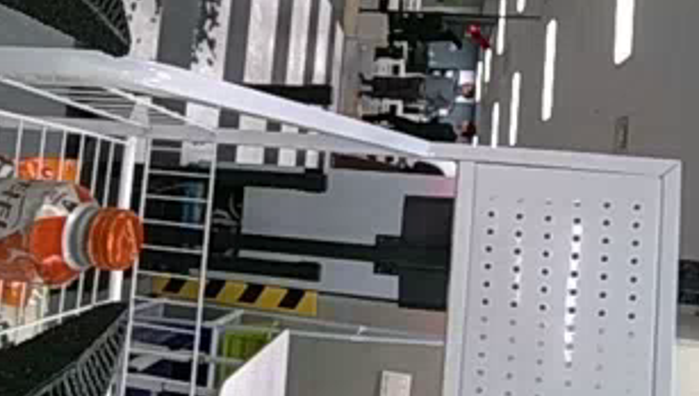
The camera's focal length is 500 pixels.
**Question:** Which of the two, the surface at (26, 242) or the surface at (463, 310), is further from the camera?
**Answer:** surface at (463, 310)

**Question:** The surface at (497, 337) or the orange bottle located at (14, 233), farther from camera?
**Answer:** surface at (497, 337)

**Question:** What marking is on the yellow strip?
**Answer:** Black diagonal stripes

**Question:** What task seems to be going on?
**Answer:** Handling a drink at a rack

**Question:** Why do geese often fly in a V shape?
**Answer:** It helps them save energy by riding the air pushed up by the bird ahead.

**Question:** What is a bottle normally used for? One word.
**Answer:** Drinking

